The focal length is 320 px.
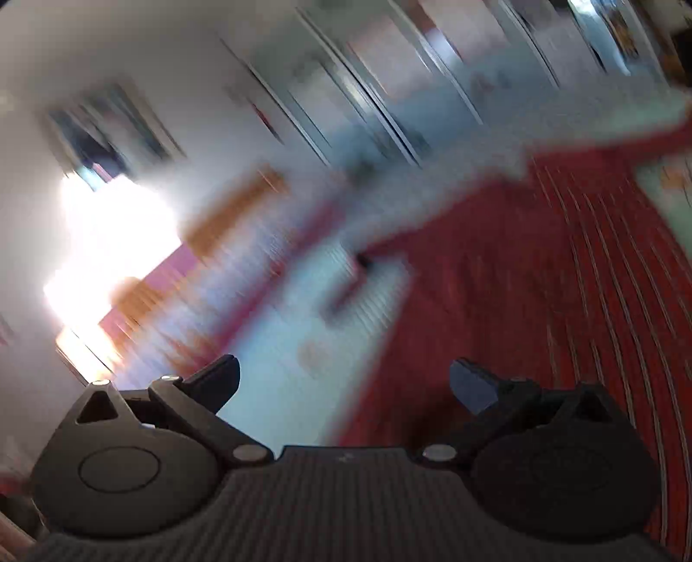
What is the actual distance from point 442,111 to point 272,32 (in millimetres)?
1627

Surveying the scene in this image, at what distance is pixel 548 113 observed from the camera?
100.4cm

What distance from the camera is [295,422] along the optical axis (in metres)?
0.63

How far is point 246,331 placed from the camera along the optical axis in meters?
1.24

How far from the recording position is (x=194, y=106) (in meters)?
1.82

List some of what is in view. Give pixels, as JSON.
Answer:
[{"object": "bright window", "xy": [113, 241]}]

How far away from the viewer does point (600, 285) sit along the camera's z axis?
35.1 cm

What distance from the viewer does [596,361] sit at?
0.942 feet

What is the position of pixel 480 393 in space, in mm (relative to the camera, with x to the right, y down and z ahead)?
(42, 34, 93)

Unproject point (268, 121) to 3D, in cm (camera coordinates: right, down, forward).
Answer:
(-68.3, -139.5, 234.4)

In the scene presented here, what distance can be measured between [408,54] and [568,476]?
8.543ft

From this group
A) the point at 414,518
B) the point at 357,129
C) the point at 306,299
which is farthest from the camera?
the point at 357,129

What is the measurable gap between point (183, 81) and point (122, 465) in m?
2.61

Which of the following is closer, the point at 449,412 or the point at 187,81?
the point at 449,412

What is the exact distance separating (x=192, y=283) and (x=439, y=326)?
1272mm

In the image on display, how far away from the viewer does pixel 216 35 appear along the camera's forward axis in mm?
2064

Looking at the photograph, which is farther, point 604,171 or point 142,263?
point 142,263

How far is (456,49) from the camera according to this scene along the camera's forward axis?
1722 millimetres
